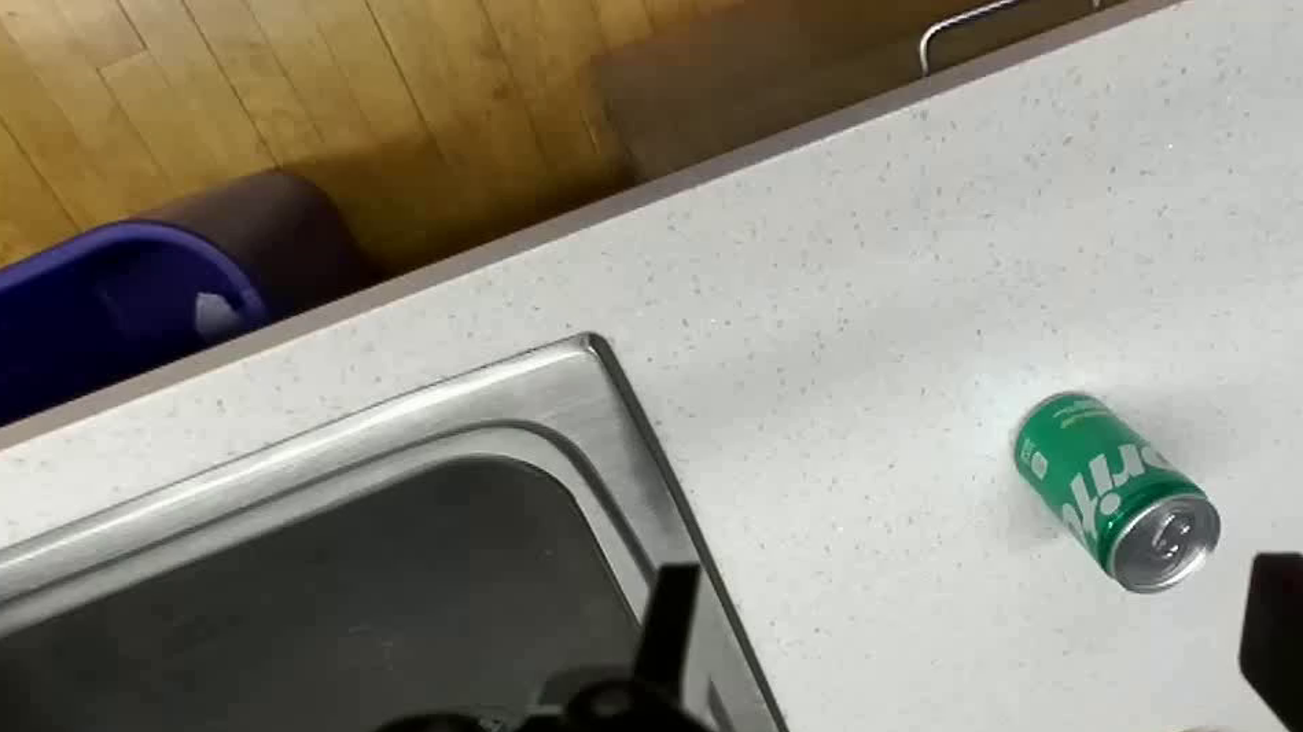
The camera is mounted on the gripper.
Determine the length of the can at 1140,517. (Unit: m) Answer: roughly 0.112m
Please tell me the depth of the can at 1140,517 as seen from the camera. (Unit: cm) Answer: roughly 44.0cm
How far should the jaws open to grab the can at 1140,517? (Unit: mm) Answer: roughly 53mm
